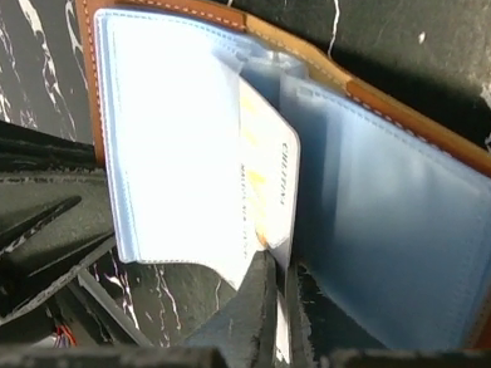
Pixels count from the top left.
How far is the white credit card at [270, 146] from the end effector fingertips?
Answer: Around 0.043 m, I'd say.
